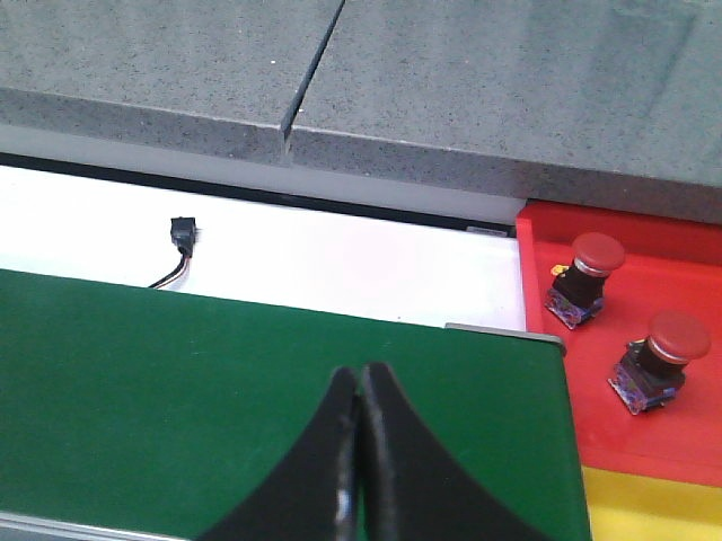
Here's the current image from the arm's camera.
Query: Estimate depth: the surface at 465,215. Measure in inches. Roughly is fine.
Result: The depth is 21in.
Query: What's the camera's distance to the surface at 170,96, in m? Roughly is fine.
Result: The surface at 170,96 sits about 0.49m away.
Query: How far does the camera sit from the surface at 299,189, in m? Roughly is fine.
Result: Estimated at 0.54m.
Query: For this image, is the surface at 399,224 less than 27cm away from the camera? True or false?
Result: false
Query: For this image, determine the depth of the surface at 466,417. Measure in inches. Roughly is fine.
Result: Estimated at 13in.
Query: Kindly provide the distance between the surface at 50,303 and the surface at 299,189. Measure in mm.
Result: Roughly 249mm in a straight line.
